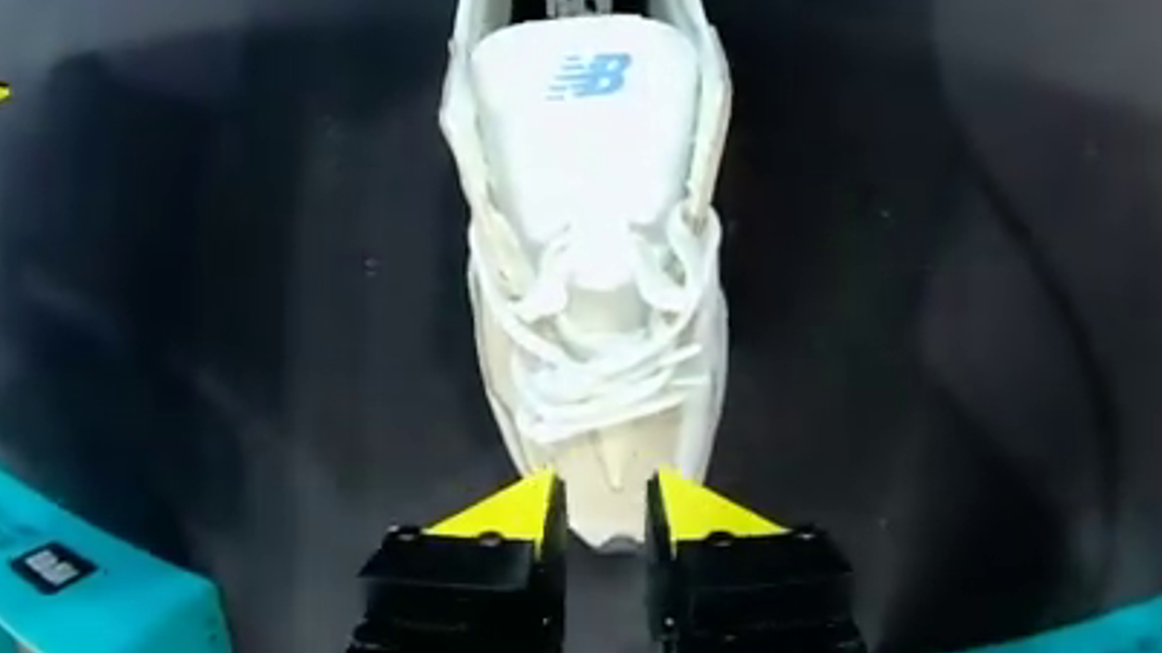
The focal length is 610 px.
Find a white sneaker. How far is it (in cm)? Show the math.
Pixel: (585, 111)
Edges: (463, 184), (711, 187)
Span in pixels = √((711 − 463)² + (187 − 184)²) = 248 px
True span ≈ 8.4 cm
Depth = focal length × true span ÷ span in pixels = 610 × 8.4 ÷ 248 = 20.7 cm
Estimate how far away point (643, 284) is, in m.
0.196
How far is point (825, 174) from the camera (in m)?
0.287
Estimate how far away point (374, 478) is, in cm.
29.0
